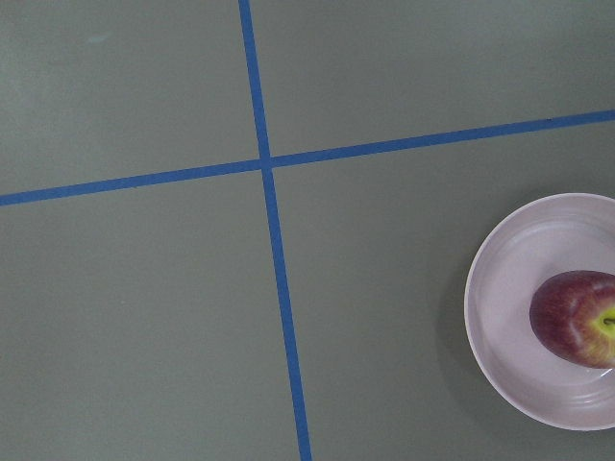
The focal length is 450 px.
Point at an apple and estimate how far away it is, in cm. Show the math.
Location: (573, 304)
Edges: (572, 271), (572, 361)
Size in the image = 361 − 271 = 90 px
Real size ≈ 7.2 cm
Depth = focal length × real size / size in the image = 450 × 7.2 / 90 = 36.0 cm
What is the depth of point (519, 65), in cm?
42.7
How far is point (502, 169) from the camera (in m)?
0.420
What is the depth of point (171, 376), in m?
0.409
